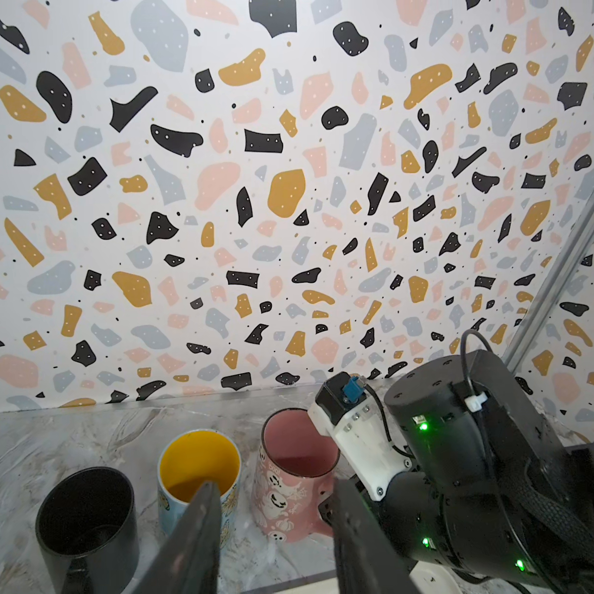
Would the test x > width / 2 evaluate to true for the black mug at pixel (87, 530)? No
In image terms, which way, right or left, should the gripper shift to go from the black mug at pixel (87, 530) over to the pink mug at pixel (298, 454)? Right
